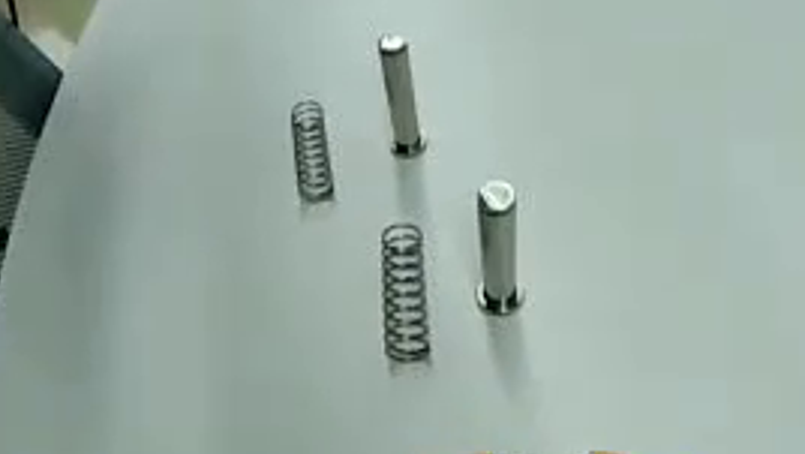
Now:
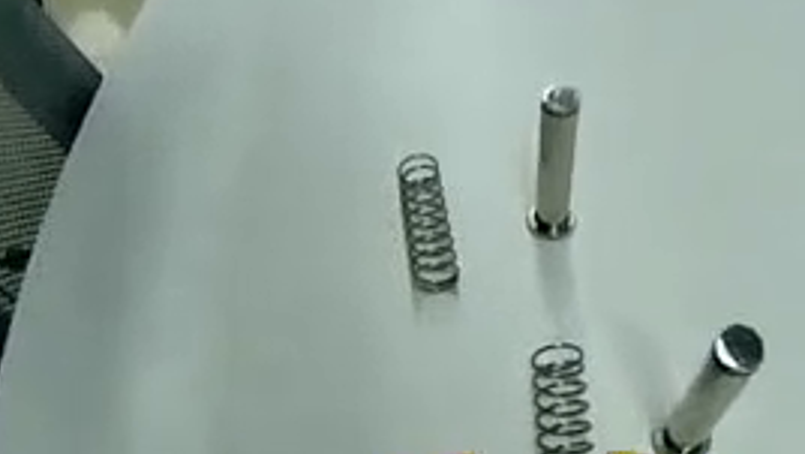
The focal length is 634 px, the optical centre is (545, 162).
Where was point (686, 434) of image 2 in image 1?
[494, 287]
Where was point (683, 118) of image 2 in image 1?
[526, 62]
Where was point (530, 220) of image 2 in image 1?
[394, 148]
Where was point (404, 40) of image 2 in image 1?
[304, 21]
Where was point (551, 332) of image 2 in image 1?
[405, 226]
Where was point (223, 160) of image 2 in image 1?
[163, 128]
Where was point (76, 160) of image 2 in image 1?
[47, 143]
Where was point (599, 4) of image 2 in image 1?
out of view
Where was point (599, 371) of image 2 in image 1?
[440, 252]
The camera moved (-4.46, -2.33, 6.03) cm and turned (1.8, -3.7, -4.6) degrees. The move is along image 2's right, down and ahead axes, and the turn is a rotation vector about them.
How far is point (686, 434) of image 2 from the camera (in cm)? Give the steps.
Match in image 1: (494, 287)
Lens distortion: too large to triangulate
Estimated depth ≈ 15.4 cm
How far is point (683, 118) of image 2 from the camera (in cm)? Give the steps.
Match in image 1: (526, 62)
Lens distortion: small
Without the rotation = (526, 62) rotated by (-1.8, 3.7, 4.6) degrees = (574, 83)
Parallax in x = 574 - 683 = -109 px
Pixels from centre = 574 - 545 = 29 px
Depth = (focal length * move right - pixels from centre * move ahead) / parallax = (634 * (-4.46) - 29 * 6.03) / (-109) = (-2827.64 - 174.87) / (-109) = -3002.51 / (-109) = 27.5 cm
